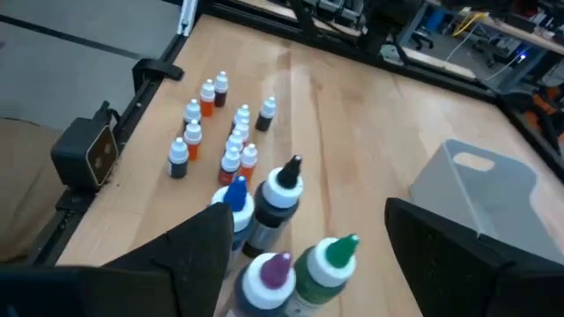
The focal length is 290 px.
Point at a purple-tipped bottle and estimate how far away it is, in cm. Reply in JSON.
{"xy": [265, 282], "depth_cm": 15.2}
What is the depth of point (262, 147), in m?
0.360
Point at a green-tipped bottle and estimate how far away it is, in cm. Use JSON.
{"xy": [326, 264], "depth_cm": 17.4}
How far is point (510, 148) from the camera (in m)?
0.569
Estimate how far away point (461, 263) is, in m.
0.068
